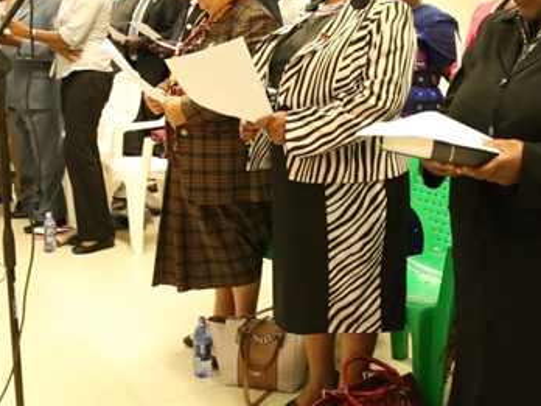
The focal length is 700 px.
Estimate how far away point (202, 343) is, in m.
2.414
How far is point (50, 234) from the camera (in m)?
3.736
